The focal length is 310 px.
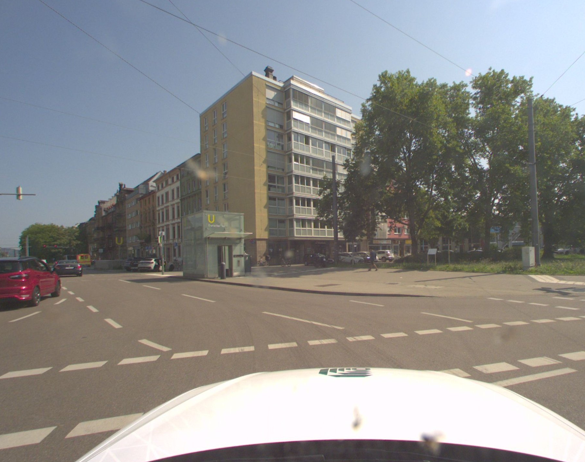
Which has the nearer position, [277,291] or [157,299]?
[157,299]

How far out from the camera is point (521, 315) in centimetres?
613

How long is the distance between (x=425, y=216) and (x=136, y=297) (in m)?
30.7

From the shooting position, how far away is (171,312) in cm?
856

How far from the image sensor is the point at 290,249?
40683 mm

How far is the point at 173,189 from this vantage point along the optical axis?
60.7 metres

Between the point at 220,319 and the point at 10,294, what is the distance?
281 inches

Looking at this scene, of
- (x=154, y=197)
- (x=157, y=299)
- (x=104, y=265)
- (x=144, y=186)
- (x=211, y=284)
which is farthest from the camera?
(x=144, y=186)

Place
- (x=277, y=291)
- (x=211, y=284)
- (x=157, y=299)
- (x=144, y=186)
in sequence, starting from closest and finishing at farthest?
(x=157, y=299) < (x=277, y=291) < (x=211, y=284) < (x=144, y=186)

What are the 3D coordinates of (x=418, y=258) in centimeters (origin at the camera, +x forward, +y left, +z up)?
(3178, -1346, -283)

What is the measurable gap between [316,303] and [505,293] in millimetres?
6685

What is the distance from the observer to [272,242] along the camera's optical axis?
39.2 metres

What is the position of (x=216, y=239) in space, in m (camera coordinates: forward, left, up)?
(21.28, 4.71, -0.60)

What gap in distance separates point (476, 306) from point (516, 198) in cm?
2355

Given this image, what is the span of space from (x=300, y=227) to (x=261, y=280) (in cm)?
2340

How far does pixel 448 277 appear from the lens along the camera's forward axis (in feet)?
49.0

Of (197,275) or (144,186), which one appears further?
(144,186)

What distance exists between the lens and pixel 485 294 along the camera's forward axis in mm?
9881

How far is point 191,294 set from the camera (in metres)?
12.7

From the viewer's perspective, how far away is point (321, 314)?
7.46 metres

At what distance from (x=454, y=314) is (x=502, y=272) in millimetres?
12153

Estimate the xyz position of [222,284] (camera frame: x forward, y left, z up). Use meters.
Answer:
(16.26, 3.36, -2.67)

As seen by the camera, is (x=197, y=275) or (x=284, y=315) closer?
(x=284, y=315)
